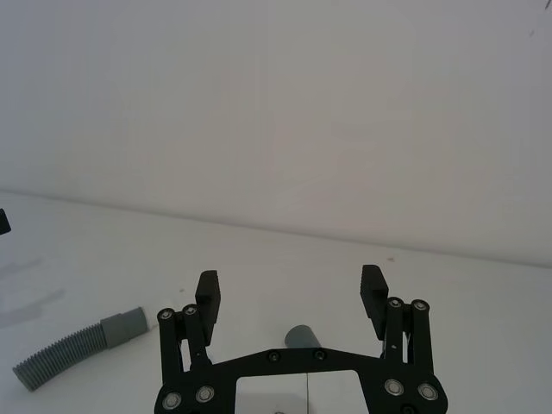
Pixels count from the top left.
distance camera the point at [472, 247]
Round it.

49 cm

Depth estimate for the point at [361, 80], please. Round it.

41 cm

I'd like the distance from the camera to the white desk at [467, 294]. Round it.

39 cm

